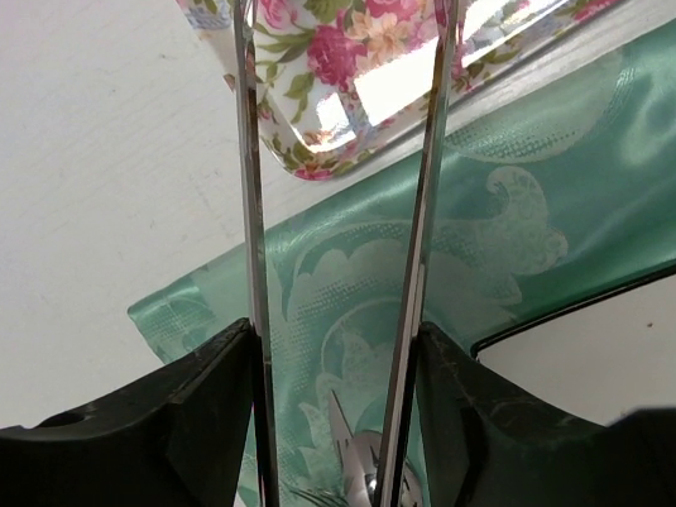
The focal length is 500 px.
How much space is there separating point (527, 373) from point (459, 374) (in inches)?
5.84

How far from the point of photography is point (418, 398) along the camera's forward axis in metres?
0.13

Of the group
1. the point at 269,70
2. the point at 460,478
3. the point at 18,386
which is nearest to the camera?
the point at 460,478

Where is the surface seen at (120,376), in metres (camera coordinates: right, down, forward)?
(-0.135, 0.076, 0.308)

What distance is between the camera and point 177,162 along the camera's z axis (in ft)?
0.87

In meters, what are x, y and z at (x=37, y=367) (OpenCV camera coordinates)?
(-0.196, 0.074, 0.324)

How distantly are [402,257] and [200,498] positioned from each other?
0.546 ft

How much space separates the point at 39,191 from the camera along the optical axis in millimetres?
291

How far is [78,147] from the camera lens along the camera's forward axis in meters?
0.28

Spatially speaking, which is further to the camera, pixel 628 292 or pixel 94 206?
pixel 94 206

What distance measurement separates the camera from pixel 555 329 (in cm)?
21.9

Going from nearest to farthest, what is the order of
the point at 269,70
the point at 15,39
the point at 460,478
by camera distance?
the point at 460,478 → the point at 269,70 → the point at 15,39

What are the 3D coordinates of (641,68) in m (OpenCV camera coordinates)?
(0.121, -0.074, 0.196)

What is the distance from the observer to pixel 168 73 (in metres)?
0.26

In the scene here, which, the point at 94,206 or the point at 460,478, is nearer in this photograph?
the point at 460,478

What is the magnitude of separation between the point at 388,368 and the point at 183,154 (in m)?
0.15

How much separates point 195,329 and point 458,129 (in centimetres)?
17.4

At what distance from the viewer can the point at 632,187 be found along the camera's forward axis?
20.6 centimetres

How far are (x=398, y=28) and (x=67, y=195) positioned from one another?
20.3 cm

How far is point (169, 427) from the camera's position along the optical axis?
7.7 centimetres

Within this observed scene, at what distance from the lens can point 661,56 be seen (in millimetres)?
193

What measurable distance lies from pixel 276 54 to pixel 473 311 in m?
0.15

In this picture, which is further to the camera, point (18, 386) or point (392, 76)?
point (18, 386)
